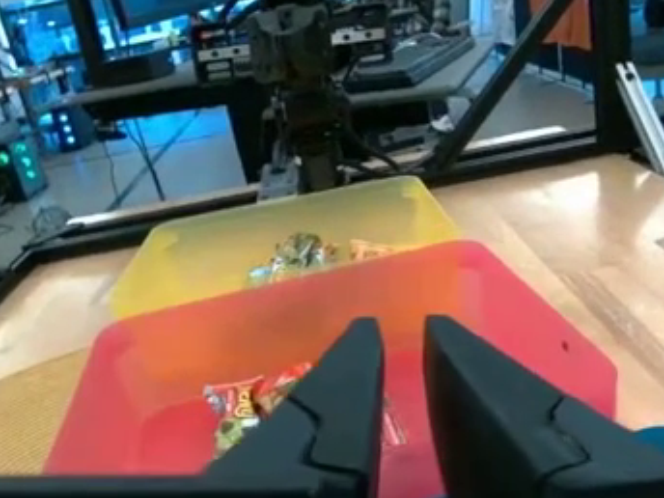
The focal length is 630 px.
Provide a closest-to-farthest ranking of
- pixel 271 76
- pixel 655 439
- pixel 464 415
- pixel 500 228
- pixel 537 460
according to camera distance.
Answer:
pixel 537 460 → pixel 464 415 → pixel 655 439 → pixel 271 76 → pixel 500 228

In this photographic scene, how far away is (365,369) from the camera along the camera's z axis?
0.084 meters

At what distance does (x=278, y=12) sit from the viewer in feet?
1.831

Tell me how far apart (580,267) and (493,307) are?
0.136 m

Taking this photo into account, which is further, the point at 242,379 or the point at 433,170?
the point at 433,170

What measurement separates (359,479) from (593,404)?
231mm

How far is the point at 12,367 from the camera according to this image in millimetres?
538

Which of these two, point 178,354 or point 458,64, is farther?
point 458,64

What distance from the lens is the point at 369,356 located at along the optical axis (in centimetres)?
8.9

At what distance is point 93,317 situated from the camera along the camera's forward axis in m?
0.604

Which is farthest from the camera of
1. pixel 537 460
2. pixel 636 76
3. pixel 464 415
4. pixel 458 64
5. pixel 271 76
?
pixel 458 64

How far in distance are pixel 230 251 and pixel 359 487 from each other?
54.1 cm

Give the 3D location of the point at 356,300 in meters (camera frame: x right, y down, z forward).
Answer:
(0.017, 0.035, 0.432)

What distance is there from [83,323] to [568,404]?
586mm

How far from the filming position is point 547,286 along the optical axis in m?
0.491

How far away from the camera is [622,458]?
6.1 centimetres

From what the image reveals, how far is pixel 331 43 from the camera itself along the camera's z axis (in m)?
0.559

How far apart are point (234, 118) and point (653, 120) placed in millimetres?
772

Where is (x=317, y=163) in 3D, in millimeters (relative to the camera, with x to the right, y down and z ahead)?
(-17, -103, 745)

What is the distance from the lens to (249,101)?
1.226 meters

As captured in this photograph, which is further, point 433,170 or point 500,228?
point 433,170

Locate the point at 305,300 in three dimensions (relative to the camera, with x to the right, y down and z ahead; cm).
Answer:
(-1.8, 3.4, 42.8)

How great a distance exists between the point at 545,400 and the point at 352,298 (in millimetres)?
358
